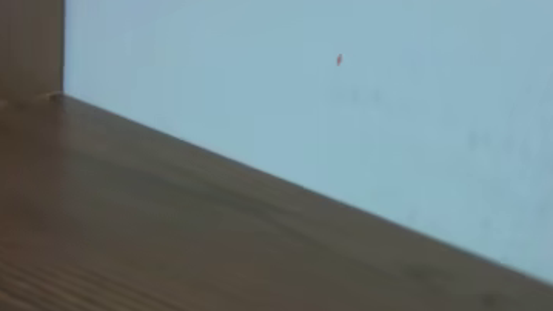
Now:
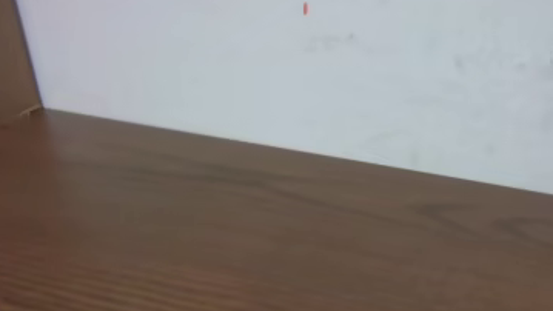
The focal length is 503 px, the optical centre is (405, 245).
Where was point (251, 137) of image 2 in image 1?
[260, 165]
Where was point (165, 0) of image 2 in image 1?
[209, 23]
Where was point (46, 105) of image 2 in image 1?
[67, 92]
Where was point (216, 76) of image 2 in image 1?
[240, 101]
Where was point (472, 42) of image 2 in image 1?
[486, 124]
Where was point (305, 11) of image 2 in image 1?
[338, 62]
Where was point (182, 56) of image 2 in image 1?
[212, 76]
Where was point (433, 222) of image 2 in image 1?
[419, 284]
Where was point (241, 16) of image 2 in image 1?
[277, 53]
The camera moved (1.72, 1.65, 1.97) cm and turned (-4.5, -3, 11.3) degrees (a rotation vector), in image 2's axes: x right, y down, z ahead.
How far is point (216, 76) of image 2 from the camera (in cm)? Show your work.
Match in image 1: (240, 101)
Lens distortion: small
Corrected for the turn = (240, 101) rotated by (4.5, 3, -11.3) degrees = (236, 94)
Shift in x = 236 − 216 = 20 px
Pixels from centre = 236 − 405 = -169 px
Depth = (focal length × move right − pixels from centre × move ahead) / shift = (503 × 1.72 − (-169) × 1.97) / 20 = (865.16 − (-332.93)) / 20 = 1198.09 / 20 = 59.9 cm
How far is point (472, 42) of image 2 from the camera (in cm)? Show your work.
Match in image 1: (486, 124)
Lens distortion: small
Corrected for the turn = (486, 124) rotated by (4.5, 3, -11.3) degrees = (485, 64)
Shift in y = 64 − 42 = 22 px
Pixels from centre = 64 − 245 = -181 px
Depth = (focal length × move down − pixels from centre × move ahead) / shift = (503 × 1.65 − (-181) × 1.97) / 22 = (829.95 − (-356.57)) / 22 = 1186.52 / 22 = 53.9 cm
